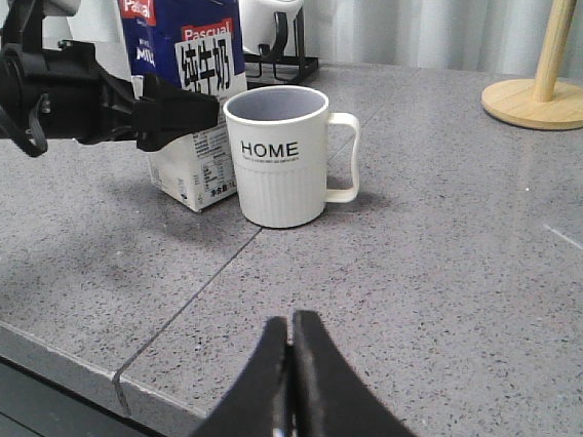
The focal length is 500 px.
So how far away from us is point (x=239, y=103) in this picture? The photo places point (x=239, y=103) at a depth of 0.408 meters.
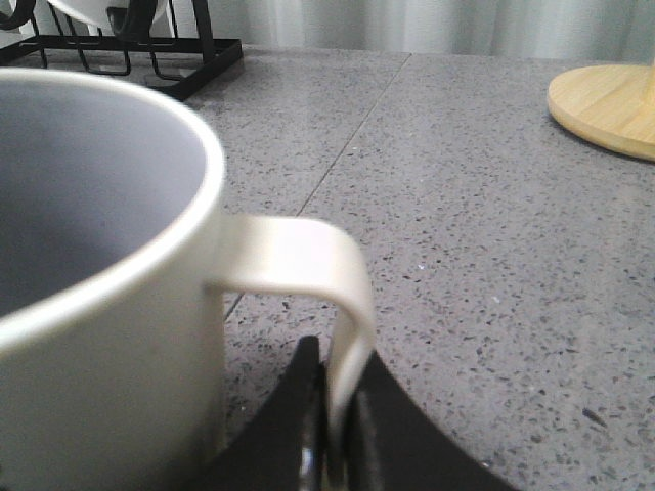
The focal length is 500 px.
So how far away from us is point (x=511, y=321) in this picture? The photo places point (x=511, y=321) at a depth of 0.177 meters.
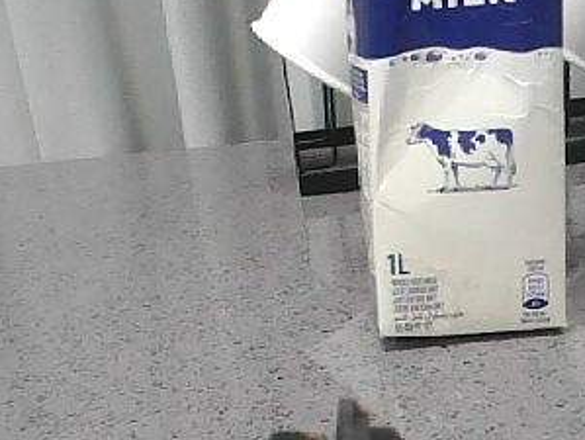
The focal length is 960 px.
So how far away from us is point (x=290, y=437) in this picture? The photo places point (x=290, y=437) at a depth of 0.113 meters.
